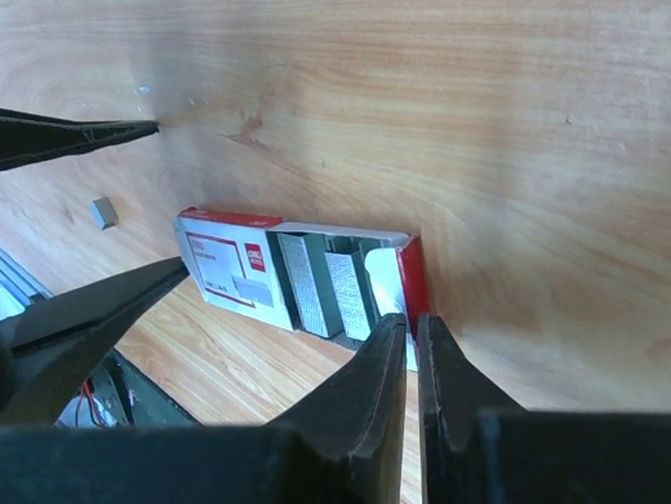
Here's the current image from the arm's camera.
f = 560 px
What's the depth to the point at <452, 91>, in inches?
Estimated at 4.8 in.
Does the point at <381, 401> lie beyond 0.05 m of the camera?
Yes.
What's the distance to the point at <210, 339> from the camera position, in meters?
The depth is 0.293 m.
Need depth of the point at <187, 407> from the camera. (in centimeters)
37.3 cm from the camera.
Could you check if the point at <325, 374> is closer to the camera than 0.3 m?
Yes.
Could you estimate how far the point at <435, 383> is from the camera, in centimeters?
9.2 cm, roughly.
